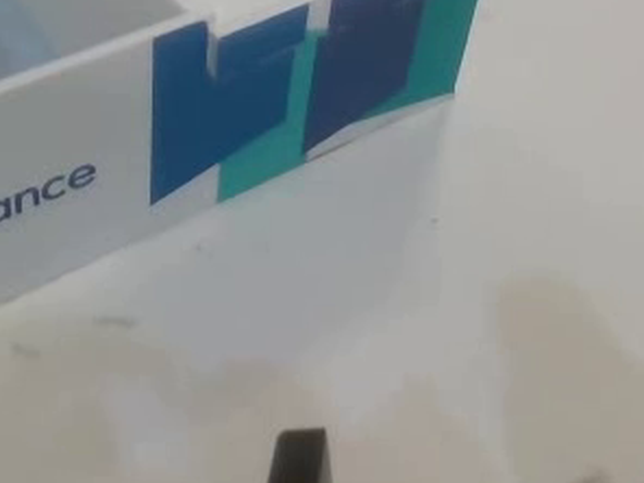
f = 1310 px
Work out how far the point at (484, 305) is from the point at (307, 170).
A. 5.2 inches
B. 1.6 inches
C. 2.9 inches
C. 2.9 inches

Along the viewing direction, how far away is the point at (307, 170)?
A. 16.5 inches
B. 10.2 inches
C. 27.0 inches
A. 16.5 inches

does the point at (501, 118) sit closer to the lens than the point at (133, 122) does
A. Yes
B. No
B. No

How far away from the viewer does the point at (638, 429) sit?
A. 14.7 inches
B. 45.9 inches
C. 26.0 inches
A. 14.7 inches

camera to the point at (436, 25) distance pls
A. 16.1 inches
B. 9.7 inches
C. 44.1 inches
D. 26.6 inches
A. 16.1 inches

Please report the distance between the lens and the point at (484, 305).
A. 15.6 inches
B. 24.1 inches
A. 15.6 inches

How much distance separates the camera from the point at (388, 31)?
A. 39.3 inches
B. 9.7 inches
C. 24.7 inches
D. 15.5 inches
D. 15.5 inches

